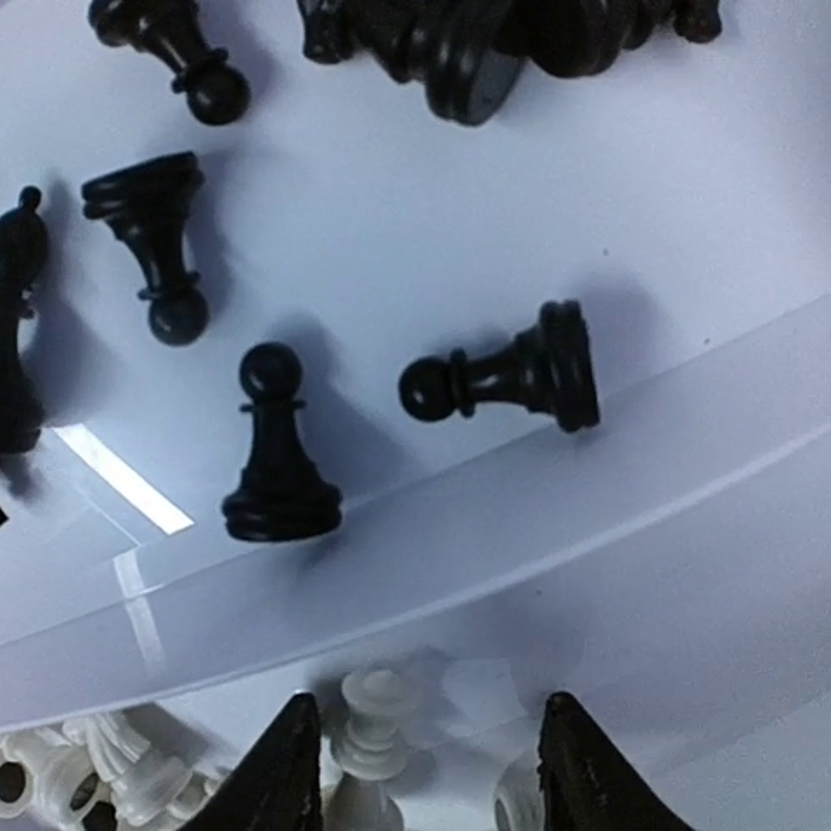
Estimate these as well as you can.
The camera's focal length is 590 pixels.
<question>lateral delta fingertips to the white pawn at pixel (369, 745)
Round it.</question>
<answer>left 0.01 metres</answer>
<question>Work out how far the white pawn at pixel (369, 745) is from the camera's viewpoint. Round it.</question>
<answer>0.09 metres</answer>
